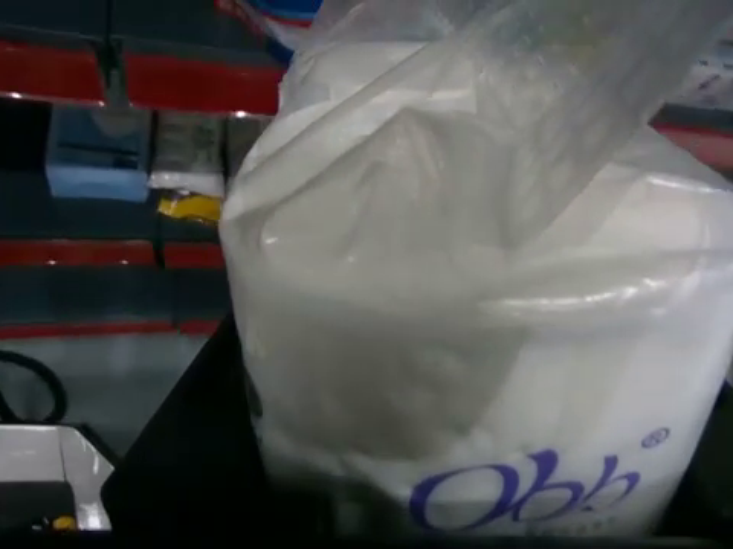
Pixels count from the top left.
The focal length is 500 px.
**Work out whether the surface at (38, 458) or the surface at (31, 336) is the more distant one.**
the surface at (31, 336)

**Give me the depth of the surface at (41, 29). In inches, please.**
13.3 inches

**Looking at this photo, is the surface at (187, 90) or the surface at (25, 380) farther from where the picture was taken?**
the surface at (25, 380)

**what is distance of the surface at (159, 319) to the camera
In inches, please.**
42.7 inches

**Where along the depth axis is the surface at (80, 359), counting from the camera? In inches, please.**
42.9 inches

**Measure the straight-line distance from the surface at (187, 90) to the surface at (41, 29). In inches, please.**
3.6 inches

